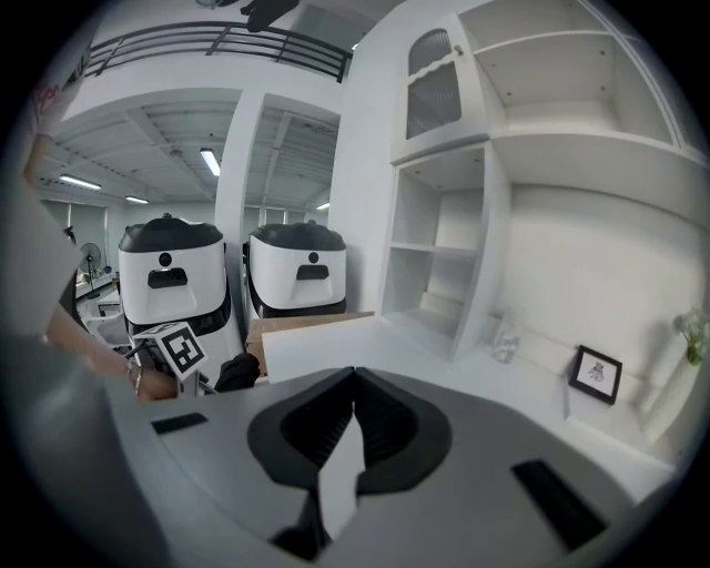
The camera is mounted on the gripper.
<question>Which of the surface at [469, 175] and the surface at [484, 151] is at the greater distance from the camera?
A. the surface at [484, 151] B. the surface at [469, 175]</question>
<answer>B</answer>
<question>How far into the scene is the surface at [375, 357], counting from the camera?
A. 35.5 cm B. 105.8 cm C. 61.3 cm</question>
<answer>A</answer>
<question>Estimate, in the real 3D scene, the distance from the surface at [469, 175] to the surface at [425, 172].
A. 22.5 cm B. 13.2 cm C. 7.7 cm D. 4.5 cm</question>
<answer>B</answer>
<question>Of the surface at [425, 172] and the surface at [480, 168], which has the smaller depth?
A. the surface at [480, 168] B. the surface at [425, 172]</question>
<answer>A</answer>
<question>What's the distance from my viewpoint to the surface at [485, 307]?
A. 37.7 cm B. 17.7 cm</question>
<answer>A</answer>
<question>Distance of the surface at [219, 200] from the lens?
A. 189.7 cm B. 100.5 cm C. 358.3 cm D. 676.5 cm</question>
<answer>B</answer>
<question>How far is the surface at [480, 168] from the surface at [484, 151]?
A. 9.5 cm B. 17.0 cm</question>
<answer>A</answer>
